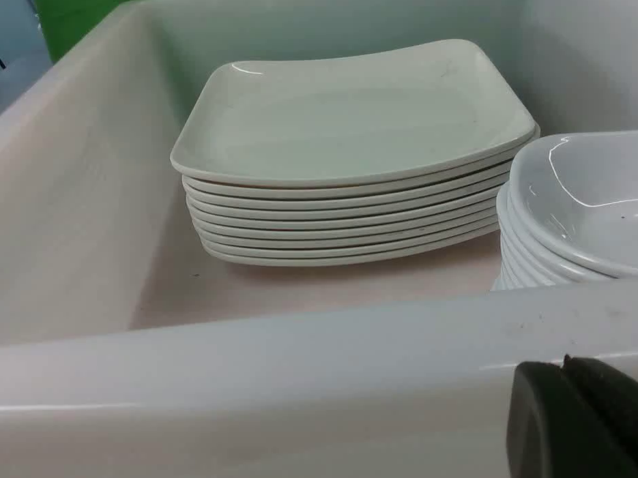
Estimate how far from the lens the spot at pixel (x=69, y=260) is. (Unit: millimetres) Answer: 334
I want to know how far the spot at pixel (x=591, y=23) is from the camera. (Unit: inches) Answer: 17.7
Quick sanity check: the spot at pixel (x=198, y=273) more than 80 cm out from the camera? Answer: Nope.
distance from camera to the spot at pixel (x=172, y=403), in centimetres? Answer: 13.8
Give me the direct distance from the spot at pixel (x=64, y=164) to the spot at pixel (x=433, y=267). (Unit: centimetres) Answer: 23.3
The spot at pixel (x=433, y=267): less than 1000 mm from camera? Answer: Yep.
